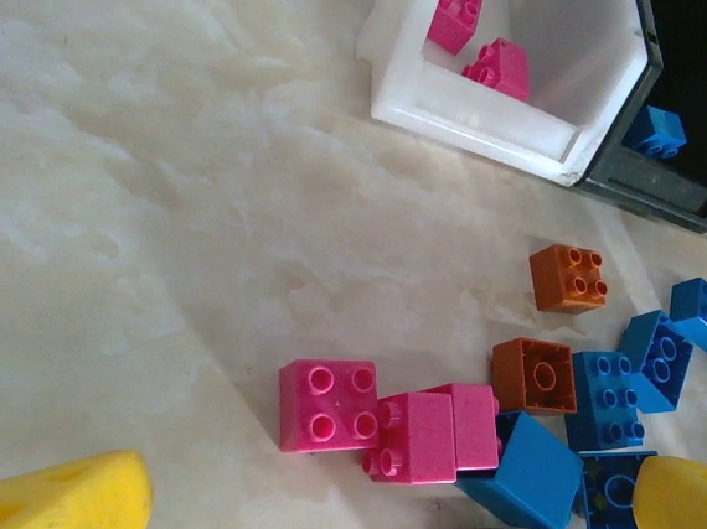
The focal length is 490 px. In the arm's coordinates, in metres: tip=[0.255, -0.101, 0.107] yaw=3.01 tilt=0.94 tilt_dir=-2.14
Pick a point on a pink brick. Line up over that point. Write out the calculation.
Pink brick: pixel (329, 397)
Spot straight below the gripper: (258, 481)
Gap right in the image ~ 0.017 m
Gap up in the image ~ 0.027 m
Image right, in the arm's axes = (cos(yaw), sin(yaw)) = (cos(3.01), sin(3.01)) = (-0.991, 0.131)
Image up, in the arm's axes = (-sin(yaw), cos(yaw)) = (-0.131, -0.991)
Move = gap right * image right + gap up * image up = 0.017 * (-0.991, 0.131) + 0.027 * (-0.131, -0.991) = (-0.020, -0.025) m
Target = tip + move = (0.255, -0.101) + (-0.020, -0.025) = (0.235, -0.126) m
Distance to move = sqrt((-0.020)**2 + (-0.025)**2) = 0.032 m
Lined up already (within 0.02 m)? 0.032 >= 0.02, so no
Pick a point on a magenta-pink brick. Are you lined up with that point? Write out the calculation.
Magenta-pink brick: pixel (453, 21)
Spot straight below the gripper: (258, 481)
Gap right in the image ~ 0.076 m
Gap up in the image ~ 0.238 m
Image right, in the arm's axes = (cos(yaw), sin(yaw)) = (cos(3.01), sin(3.01)) = (-0.991, 0.131)
Image up, in the arm's axes = (-sin(yaw), cos(yaw)) = (-0.131, -0.991)
Move = gap right * image right + gap up * image up = 0.076 * (-0.991, 0.131) + 0.238 * (-0.131, -0.991) = (-0.106, -0.226) m
Target = tip + move = (0.255, -0.101) + (-0.106, -0.226) = (0.149, -0.327) m
Distance to move = sqrt((-0.106)**2 + (-0.226)**2) = 0.250 m
Lined up (within 0.02 m)? 0.250 >= 0.02, so no
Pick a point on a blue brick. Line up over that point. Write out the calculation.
Blue brick: pixel (530, 492)
Spot straight below the gripper: (258, 481)
Gap right in the image ~ 0.096 m
Gap up in the image ~ -0.003 m
Image right, in the arm's axes = (cos(yaw), sin(yaw)) = (cos(3.01), sin(3.01)) = (-0.991, 0.131)
Image up, in the arm's axes = (-sin(yaw), cos(yaw)) = (-0.131, -0.991)
Move = gap right * image right + gap up * image up = 0.096 * (-0.991, 0.131) + (-0.003) * (-0.131, -0.991) = (-0.095, 0.016) m
Target = tip + move = (0.255, -0.101) + (-0.095, 0.016) = (0.160, -0.085) m
Distance to move = sqrt((-0.095)**2 + 0.016**2) = 0.096 m
Lined up already (within 0.02 m)? 0.096 >= 0.02, so no
